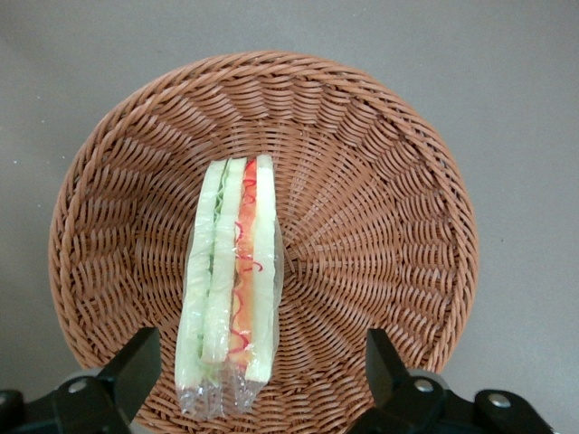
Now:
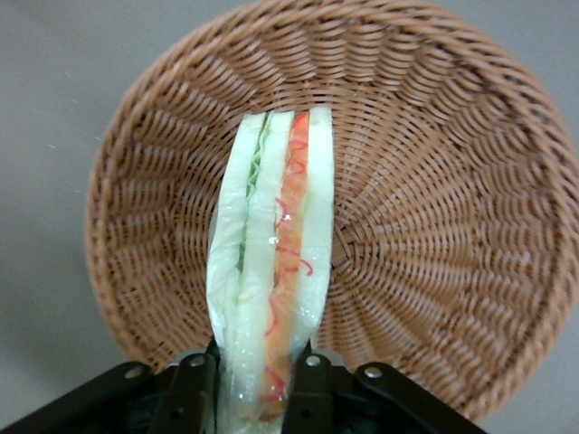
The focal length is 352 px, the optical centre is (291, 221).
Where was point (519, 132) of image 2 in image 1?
[427, 173]
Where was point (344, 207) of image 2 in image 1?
[289, 228]
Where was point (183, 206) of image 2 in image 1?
[144, 223]
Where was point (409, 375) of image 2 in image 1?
[344, 378]
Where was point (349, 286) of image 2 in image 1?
[293, 298]
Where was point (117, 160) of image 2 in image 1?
[86, 179]
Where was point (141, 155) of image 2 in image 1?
[109, 176]
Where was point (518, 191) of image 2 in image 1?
[429, 219]
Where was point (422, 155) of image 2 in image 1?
[356, 186]
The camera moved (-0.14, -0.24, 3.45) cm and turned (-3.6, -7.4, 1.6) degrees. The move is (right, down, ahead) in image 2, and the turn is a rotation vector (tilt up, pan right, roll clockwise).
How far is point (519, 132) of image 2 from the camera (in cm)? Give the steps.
In image 1: (427, 173)
Lens distortion: small
With the camera's turn undone = (427, 173) rotated by (3.6, 7.4, -1.6) degrees = (482, 142)
Parallax in x = 482 − 519 = -37 px
Pixels from centre = 482 − 291 = 191 px
Depth = (focal length × move right − pixels from centre × move ahead) / parallax = (352 × (-0.14) − 191 × 3.45) / (-37) = (-49.28 − 658.95) / (-37) = -708.23 / (-37) = 19.1 cm
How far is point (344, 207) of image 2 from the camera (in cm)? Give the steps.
In image 1: (289, 228)
Lens distortion: small
With the camera's turn undone = (289, 228) rotated by (3.6, 7.4, -1.6) degrees = (335, 205)
Parallax in x = 335 − 344 = -9 px, too small to triangulate
Depth by eye ≈ 23.8 cm
